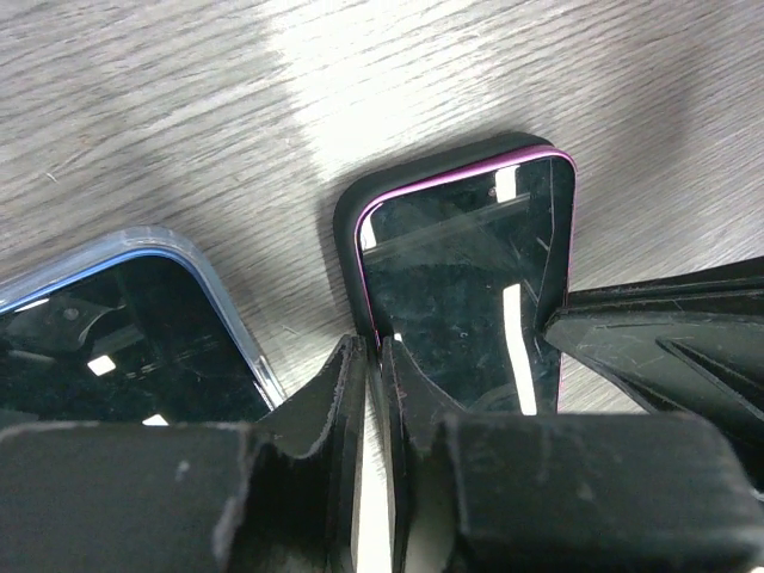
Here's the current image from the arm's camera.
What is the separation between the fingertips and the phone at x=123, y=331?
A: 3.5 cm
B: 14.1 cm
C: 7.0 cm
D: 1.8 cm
C
